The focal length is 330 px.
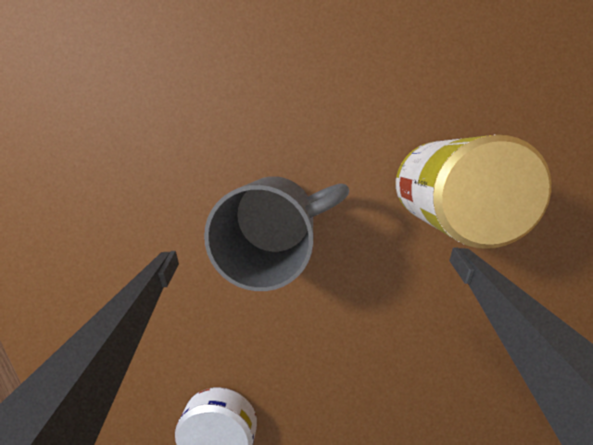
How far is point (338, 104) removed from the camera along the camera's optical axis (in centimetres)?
30.6

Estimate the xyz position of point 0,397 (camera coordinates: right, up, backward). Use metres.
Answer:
(-1.128, -0.666, -1.244)

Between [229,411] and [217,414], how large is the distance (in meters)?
0.013

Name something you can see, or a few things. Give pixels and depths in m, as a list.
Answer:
- can (476, 188): 0.208 m
- mug (266, 231): 0.331 m

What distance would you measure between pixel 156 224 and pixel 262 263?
0.129m

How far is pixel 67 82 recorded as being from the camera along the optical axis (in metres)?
0.316

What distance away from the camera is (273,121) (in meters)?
0.313

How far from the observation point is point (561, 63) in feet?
0.950

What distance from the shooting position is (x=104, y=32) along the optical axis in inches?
12.00

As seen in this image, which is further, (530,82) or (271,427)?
(271,427)

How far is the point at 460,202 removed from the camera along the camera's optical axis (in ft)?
0.690

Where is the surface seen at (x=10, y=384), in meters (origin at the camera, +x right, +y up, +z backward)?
(-1.077, -0.609, -1.229)

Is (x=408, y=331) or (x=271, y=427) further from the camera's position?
(x=271, y=427)

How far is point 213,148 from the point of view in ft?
1.053

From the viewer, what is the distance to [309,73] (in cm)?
30.2

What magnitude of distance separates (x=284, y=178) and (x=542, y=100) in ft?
0.805

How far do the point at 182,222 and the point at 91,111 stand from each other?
0.138 m

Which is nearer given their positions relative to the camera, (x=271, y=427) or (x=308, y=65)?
(x=308, y=65)
